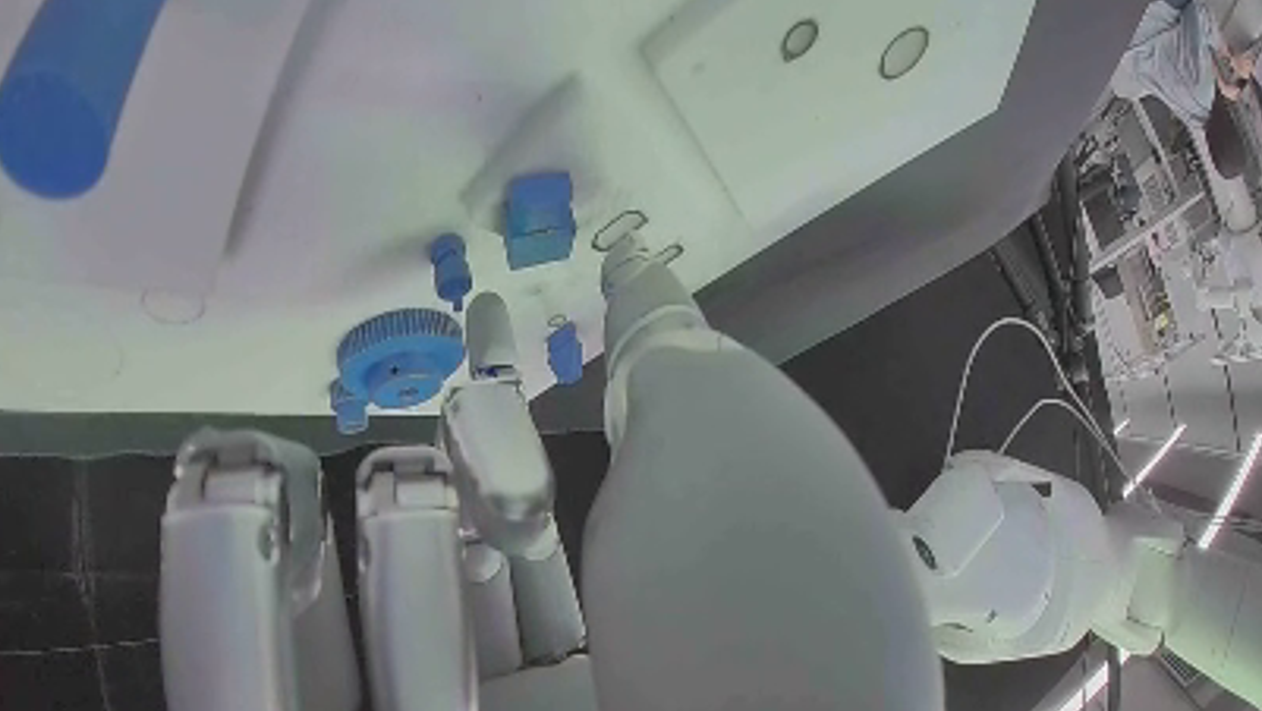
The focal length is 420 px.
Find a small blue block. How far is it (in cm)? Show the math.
Position in the image: (536, 209)
Edges: (505, 221), (574, 221)
Size in pixels = 574 − 505 = 69 px
True size ≈ 2.1 cm
Depth = focal length × true size ÷ size in pixels = 420 × 2.1 ÷ 69 = 12.8 cm
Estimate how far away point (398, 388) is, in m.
0.181
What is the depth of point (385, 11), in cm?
6.8
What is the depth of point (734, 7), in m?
0.086
